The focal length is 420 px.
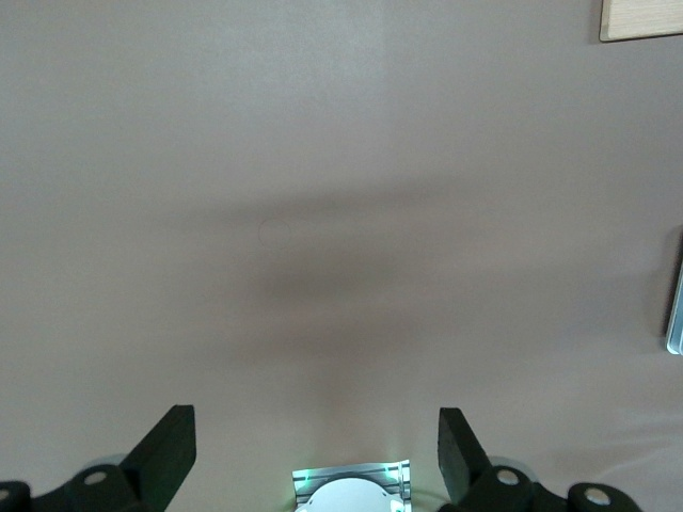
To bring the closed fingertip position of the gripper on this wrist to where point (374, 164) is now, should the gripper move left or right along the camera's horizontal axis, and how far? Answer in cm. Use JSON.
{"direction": "right", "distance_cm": 4.7}

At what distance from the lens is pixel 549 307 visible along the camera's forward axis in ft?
1.965

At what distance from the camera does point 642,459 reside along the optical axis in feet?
2.344

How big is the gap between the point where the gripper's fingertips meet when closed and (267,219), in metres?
0.394

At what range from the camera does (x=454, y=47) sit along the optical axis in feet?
1.550

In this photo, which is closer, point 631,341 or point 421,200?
point 421,200

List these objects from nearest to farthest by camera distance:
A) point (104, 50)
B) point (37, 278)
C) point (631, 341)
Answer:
point (104, 50)
point (37, 278)
point (631, 341)

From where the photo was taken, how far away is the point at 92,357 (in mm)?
587

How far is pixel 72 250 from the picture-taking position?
53.0 centimetres

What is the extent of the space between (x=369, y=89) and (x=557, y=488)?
2.427ft

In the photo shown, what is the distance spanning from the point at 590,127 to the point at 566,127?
32mm

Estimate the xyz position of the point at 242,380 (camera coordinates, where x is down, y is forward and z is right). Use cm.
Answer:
(17.8, 61.3, -15.2)

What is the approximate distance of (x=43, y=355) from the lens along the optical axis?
58.1cm

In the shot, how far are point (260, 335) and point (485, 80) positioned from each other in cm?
44.1

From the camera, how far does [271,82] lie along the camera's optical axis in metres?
0.475

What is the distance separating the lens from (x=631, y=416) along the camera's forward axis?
26.78 inches

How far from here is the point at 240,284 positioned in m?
0.560

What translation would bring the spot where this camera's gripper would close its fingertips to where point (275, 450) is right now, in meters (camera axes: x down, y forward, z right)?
(0.245, 0.500, -0.101)

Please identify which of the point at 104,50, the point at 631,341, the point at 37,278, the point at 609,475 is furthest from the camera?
the point at 609,475

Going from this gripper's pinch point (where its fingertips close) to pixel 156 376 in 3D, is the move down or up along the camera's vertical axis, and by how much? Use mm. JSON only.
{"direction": "down", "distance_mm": 107}

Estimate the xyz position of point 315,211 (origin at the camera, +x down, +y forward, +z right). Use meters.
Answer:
(-0.062, 0.531, -0.038)

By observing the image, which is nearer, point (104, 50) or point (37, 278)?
point (104, 50)

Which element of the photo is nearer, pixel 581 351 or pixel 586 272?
pixel 586 272

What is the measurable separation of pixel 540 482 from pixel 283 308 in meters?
0.557

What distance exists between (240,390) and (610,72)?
649 millimetres

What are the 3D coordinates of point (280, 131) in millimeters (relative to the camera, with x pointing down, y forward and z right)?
(-154, 494, -77)

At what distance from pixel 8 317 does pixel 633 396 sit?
3.095 ft
